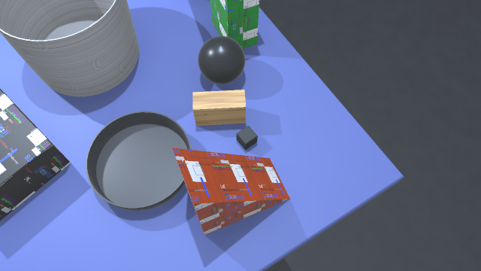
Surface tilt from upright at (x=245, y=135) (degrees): 89
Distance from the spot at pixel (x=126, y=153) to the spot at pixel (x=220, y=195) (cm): 18.2
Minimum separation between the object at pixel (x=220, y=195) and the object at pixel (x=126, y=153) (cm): 0.4
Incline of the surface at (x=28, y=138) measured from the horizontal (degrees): 0
